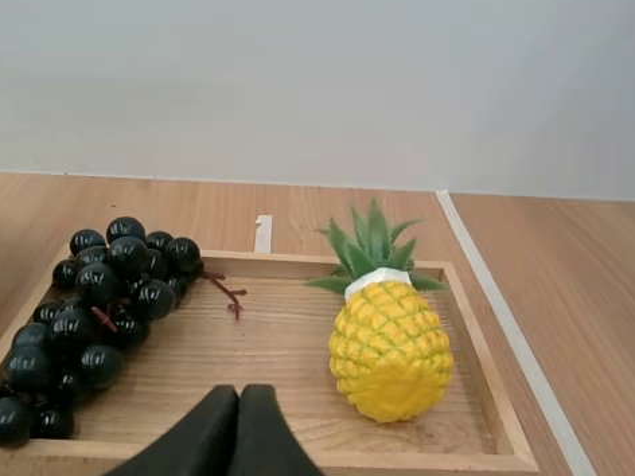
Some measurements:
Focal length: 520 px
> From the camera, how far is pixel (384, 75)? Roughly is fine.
45 cm
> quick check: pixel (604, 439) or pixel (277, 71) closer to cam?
pixel (604, 439)
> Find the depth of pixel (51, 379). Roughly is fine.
23 cm
